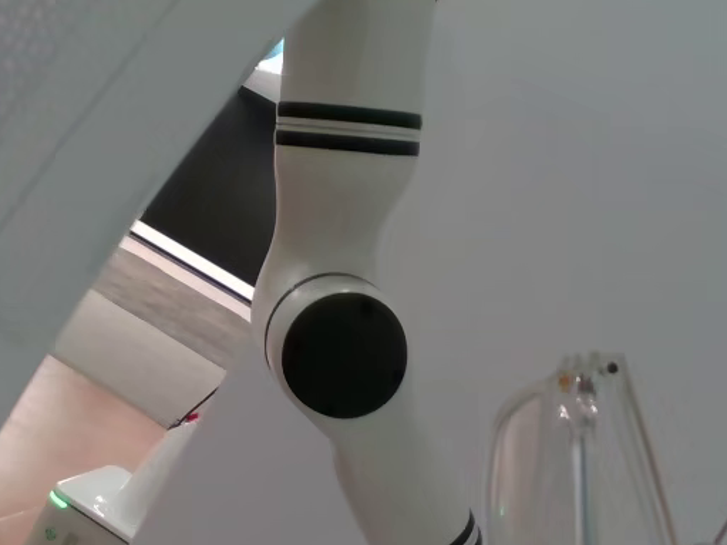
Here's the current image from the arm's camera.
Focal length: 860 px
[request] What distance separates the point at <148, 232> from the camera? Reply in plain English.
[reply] The point at <148, 232> sits 4.561m from the camera.
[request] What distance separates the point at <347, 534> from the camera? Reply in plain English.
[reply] The point at <347, 534> sits 0.697m from the camera.
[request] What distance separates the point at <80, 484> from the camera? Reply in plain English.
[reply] The point at <80, 484> sits 2.097m from the camera.
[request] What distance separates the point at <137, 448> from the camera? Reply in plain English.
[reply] The point at <137, 448> sits 3.207m from the camera.
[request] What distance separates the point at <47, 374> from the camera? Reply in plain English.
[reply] The point at <47, 374> sits 3.514m from the camera.
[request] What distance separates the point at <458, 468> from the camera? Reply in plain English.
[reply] The point at <458, 468> sits 0.686m from the camera.
